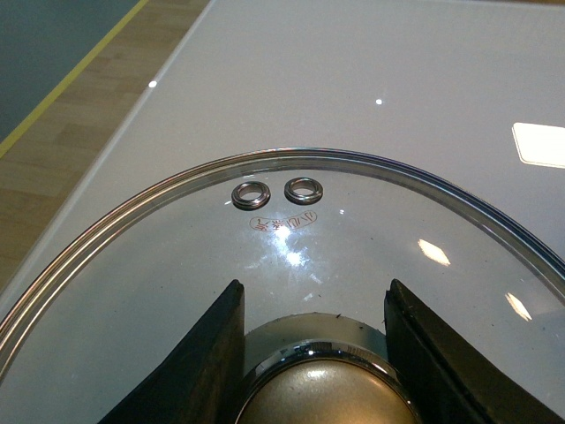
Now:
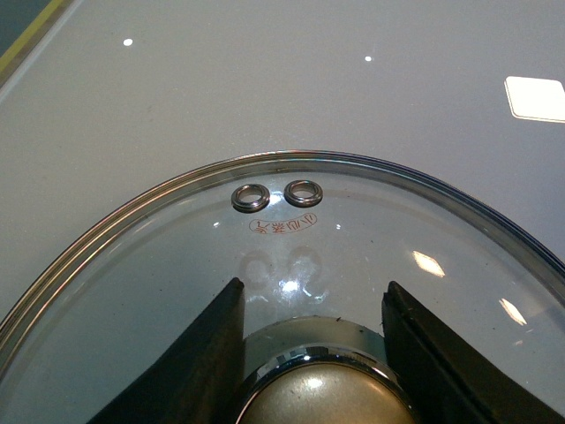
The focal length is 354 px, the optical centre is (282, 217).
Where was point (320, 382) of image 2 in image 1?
moved
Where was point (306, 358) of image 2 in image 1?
moved
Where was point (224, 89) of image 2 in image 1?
hidden
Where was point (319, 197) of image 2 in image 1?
moved
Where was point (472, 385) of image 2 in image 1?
on the gripper
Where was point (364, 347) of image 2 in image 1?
on the gripper
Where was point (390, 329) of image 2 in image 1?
on the gripper
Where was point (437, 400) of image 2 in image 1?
on the gripper
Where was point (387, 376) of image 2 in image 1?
on the gripper
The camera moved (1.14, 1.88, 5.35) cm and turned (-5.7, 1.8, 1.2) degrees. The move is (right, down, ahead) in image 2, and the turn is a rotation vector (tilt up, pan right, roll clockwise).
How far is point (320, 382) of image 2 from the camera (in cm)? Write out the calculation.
Same point in image 1: it moved, so can't triangulate
Estimated depth ~ 7.2 cm
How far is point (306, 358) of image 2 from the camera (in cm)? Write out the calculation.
Same point in image 1: it moved, so can't triangulate
Estimated depth ~ 7.5 cm
